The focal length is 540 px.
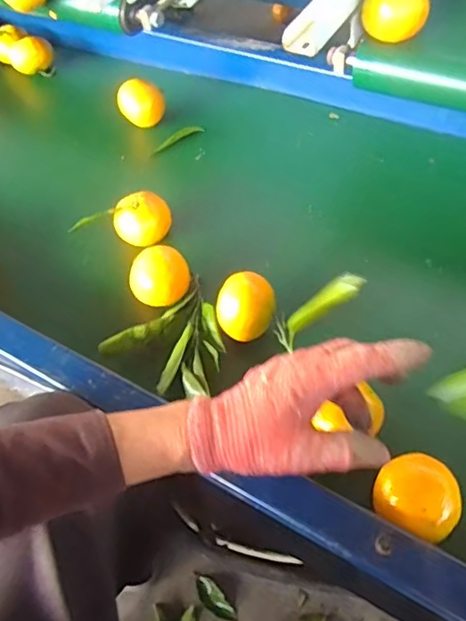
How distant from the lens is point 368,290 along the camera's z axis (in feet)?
1.89

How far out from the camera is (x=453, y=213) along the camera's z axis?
622 millimetres

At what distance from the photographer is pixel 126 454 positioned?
36.0cm

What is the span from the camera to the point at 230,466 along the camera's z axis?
353 millimetres

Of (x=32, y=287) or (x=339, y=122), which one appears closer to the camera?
(x=32, y=287)

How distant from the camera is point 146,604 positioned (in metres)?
0.80

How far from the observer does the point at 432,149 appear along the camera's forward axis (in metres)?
0.68

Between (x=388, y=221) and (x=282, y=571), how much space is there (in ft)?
1.72

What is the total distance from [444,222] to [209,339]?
0.30 metres

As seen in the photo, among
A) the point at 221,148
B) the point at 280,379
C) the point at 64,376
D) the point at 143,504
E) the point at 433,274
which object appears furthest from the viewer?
the point at 143,504

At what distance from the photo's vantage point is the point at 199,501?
835 mm

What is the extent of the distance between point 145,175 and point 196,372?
1.030 feet

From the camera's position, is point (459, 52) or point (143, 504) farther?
point (143, 504)

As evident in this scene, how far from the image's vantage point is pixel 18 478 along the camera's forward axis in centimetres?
34.1

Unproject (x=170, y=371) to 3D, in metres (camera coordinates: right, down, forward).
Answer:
(-0.060, 0.058, 0.526)

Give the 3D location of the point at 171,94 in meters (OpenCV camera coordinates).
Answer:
(-0.088, -0.311, 0.782)

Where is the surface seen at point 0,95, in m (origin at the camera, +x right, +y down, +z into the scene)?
(-0.373, -0.345, 0.877)

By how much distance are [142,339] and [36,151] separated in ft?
1.32

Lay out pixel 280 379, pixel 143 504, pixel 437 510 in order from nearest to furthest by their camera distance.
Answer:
pixel 280 379 < pixel 437 510 < pixel 143 504

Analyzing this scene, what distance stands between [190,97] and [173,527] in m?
0.64

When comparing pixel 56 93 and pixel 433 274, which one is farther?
pixel 56 93

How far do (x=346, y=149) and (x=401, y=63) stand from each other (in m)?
0.16

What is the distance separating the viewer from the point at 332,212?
0.64 metres
